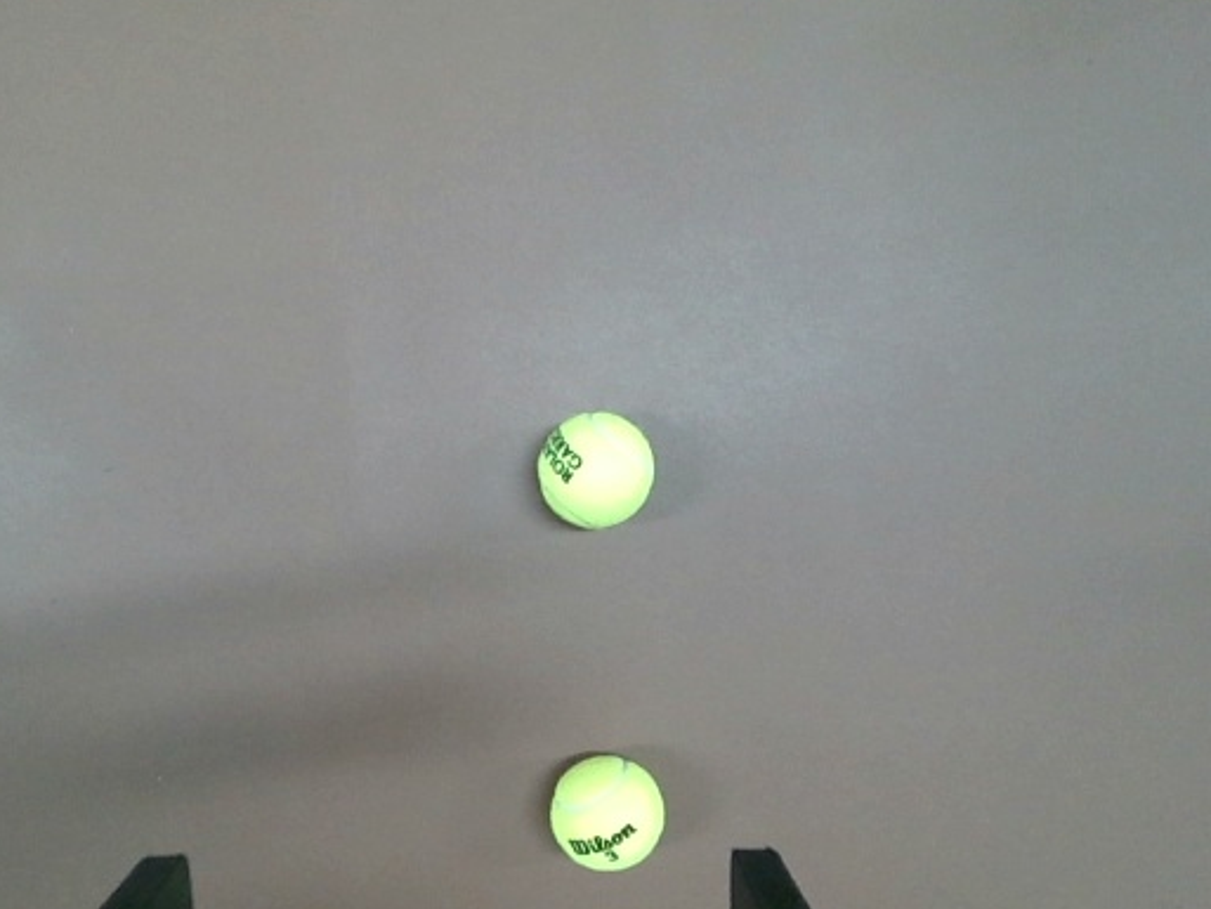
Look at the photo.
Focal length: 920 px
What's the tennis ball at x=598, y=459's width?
About 6.5cm, judging by the image.
